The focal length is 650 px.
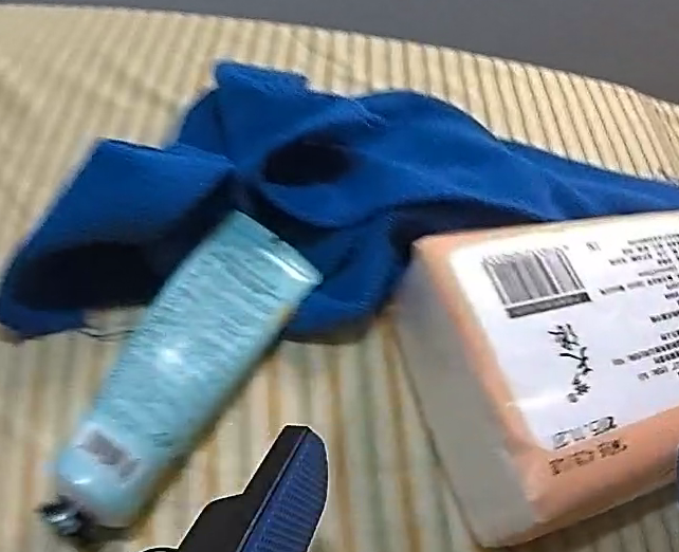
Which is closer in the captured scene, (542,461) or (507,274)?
(542,461)

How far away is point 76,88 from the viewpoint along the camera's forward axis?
0.253 m

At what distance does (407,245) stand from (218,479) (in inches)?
3.65

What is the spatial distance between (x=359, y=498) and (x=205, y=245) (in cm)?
8.6

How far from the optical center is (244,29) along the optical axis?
29.7 cm

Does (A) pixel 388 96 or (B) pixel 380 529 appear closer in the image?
(B) pixel 380 529

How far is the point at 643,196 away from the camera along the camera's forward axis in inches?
9.81

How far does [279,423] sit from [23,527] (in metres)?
0.081

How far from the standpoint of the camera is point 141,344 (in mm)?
171

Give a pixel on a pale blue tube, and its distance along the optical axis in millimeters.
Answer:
(177, 366), 171 millimeters

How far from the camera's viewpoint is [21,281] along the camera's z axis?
0.174 m

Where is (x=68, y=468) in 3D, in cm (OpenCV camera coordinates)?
(-6.9, 4.6, 14.5)

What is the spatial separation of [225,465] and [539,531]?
0.086 meters

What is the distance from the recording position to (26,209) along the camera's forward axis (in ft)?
0.701

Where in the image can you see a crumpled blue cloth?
[358,188]

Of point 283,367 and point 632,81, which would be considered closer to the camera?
point 283,367

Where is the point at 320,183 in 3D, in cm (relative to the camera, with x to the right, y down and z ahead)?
(-0.7, -3.0, 21.4)

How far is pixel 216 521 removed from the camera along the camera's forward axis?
0.299 feet

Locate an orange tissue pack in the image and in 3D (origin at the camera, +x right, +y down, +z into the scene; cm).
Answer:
(601,366), at (6.8, 2.4, 16.0)

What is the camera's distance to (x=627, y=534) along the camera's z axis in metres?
0.176
